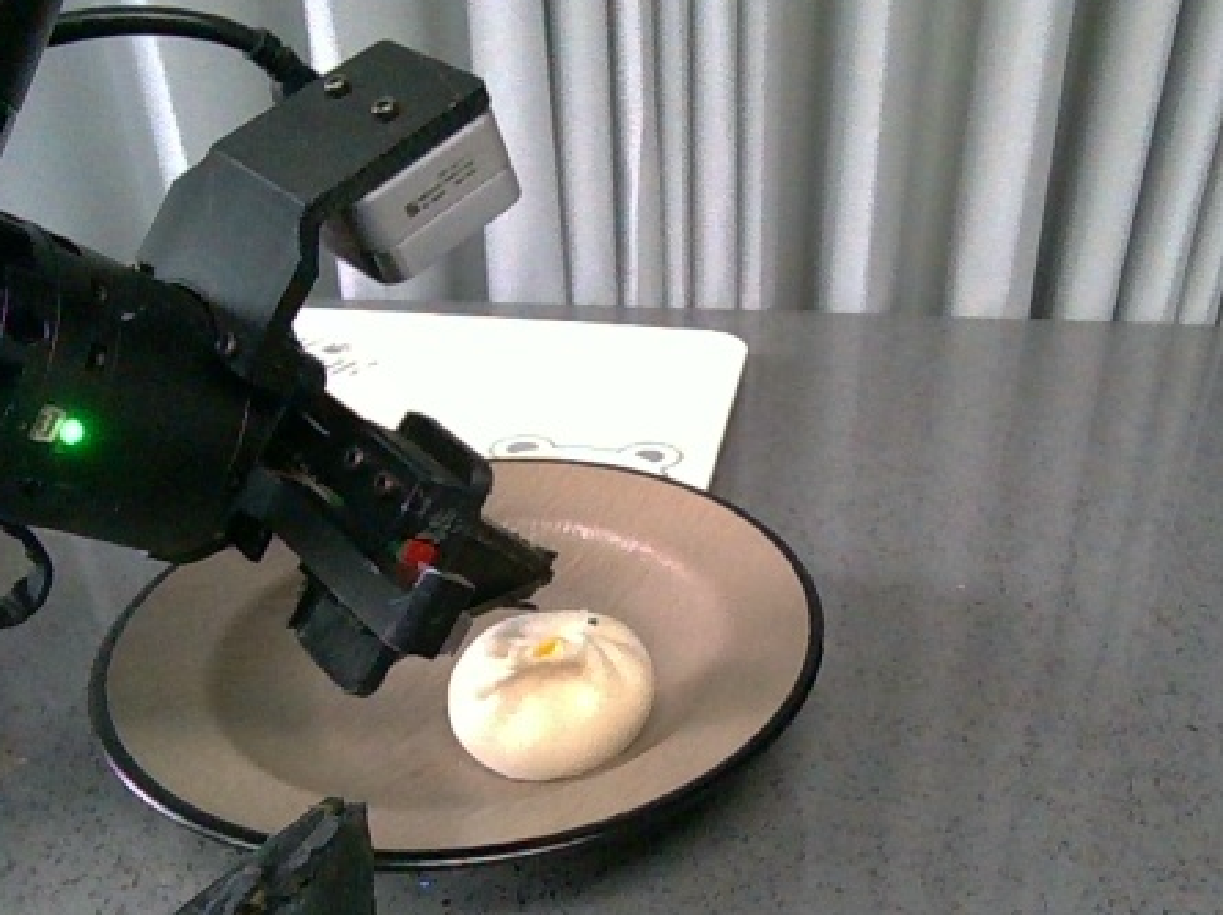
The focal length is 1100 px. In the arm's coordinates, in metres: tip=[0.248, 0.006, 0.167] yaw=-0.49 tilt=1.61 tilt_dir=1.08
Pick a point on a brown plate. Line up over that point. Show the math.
Brown plate: at (223, 726)
Going straight down, the gripper lands: below the image
Gap right in the image ≈ -0.150 m
Gap up in the image ≈ 0.184 m
Image right, in the arm's axes = (cos(yaw), sin(yaw)) = (cos(-0.49), sin(-0.49)) = (0.882, -0.471)
Image up, in the arm's axes = (-sin(yaw), cos(yaw)) = (0.471, 0.882)
Move = gap right * image right + gap up * image up = -0.150 * (0.882, -0.471) + 0.184 * (0.471, 0.882) = (-0.046, 0.233) m
Target = tip + move = (0.248, 0.006) + (-0.046, 0.233) = (0.202, 0.239) m
Distance to move = sqrt((-0.046)^2 + 0.233^2) = 0.237 m
Already lined up (within 0.02 m)? 0.237 >= 0.02, so no
